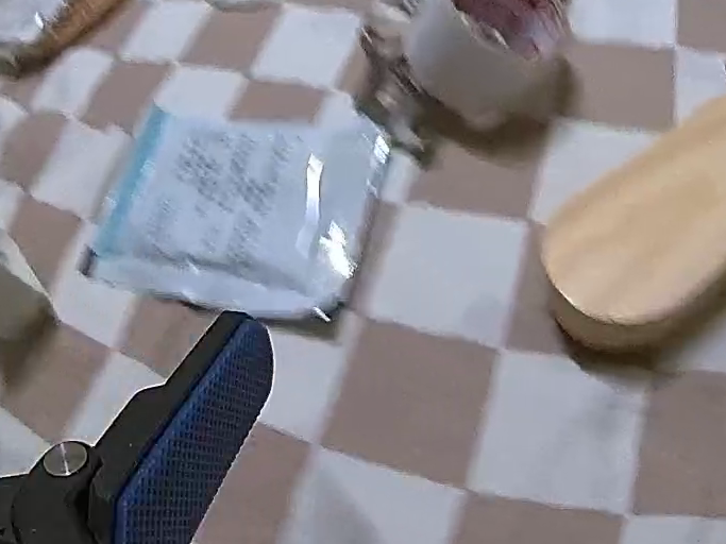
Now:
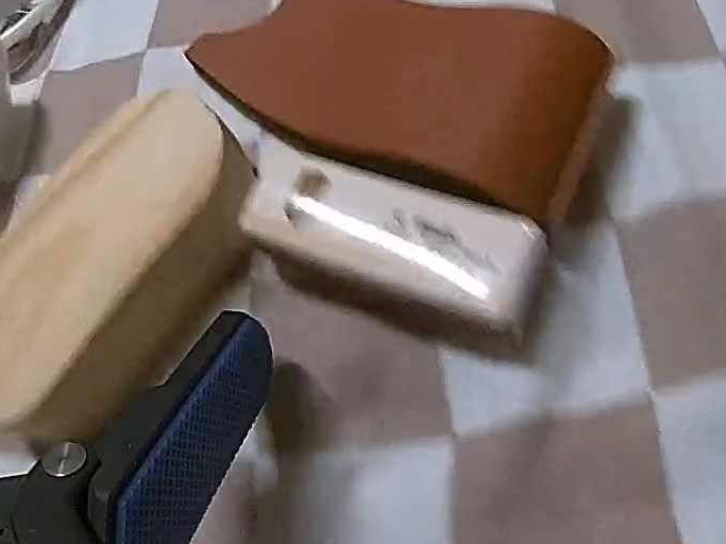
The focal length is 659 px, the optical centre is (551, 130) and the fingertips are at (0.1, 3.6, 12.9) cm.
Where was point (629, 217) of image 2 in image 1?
out of view
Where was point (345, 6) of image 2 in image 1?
out of view
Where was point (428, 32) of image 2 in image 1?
out of view
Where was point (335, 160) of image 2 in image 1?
out of view
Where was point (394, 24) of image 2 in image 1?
out of view
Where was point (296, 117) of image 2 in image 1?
out of view
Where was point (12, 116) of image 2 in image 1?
[544, 64]
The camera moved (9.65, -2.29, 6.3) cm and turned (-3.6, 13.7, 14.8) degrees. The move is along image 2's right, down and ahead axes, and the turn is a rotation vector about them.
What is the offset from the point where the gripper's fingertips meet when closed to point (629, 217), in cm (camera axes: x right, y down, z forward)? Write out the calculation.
In image 1: out of view, so can't triangulate
Estimated depth ~ 13.7 cm
Right of the camera = (x - centre x) * depth / focal length = (629 - 551) * 13.7 / 659 = 1.6 cm
Down from the camera = (y - centre y) * depth / focal length = (217 - 130) * 13.7 / 659 = 1.8 cm
From the fingertips = (right, down, depth) - fingertips = (1.6, 1.8, 13.7) - (0.1, 3.6, 12.9) = (1.5, -1.8, 0.8) cm
Would the fingertips close on that exact spot? maybe
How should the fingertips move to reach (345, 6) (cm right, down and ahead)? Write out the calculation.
In image 1: out of view, so can't triangulate
Estimated depth ~ 15.8 cm
Right of the camera ~ -5.2 cm
Down from the camera ~ -3.1 cm
From the fingertips = (right, down, depth) - fingertips = (-5.2, -3.1, 15.8) - (0.1, 3.6, 12.9) = (-5.3, -6.7, 2.9) cm
Would the fingertips close on that exact spot? no
